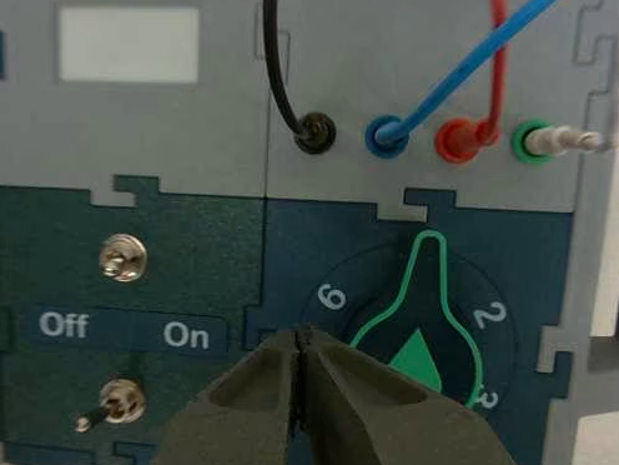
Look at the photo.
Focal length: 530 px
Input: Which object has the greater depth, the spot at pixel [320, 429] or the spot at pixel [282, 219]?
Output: spot at pixel [282, 219]
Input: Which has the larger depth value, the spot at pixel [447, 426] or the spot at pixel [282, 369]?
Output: spot at pixel [282, 369]
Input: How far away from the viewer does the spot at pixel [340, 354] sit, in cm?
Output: 11.5
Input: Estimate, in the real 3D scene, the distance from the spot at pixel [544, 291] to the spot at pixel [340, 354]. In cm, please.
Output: 9.6
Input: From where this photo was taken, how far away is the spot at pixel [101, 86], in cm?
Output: 17.8
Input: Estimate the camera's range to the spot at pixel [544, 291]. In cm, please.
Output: 18.0
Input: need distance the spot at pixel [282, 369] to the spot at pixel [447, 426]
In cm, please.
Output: 3.5
